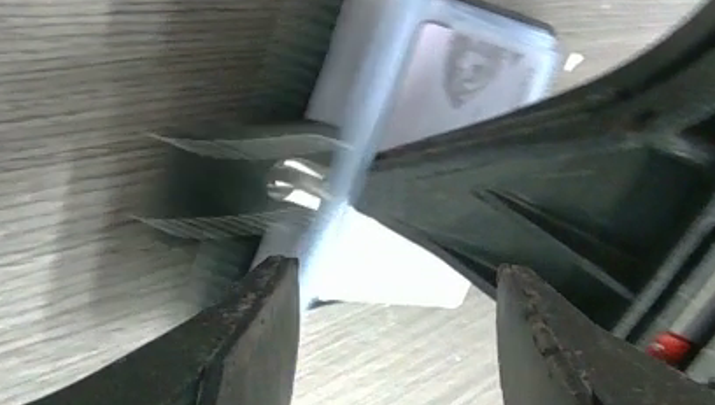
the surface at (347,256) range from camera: 22.1 cm
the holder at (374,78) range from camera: 20.1 cm
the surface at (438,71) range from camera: 21.5 cm
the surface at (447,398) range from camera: 34.3 cm
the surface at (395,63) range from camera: 20.2 cm
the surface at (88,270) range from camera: 17.4 cm
